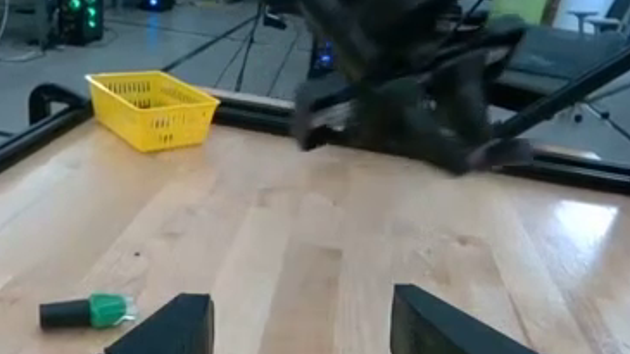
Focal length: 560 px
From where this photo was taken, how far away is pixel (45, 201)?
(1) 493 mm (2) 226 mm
1
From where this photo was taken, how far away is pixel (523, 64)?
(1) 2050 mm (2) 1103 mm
2
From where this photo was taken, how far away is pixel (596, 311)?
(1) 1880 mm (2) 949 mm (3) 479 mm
3
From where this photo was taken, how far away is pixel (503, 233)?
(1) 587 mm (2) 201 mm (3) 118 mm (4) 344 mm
1
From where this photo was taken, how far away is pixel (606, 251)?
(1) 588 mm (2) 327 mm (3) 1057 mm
1
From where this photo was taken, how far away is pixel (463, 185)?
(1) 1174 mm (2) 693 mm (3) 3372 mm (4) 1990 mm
2
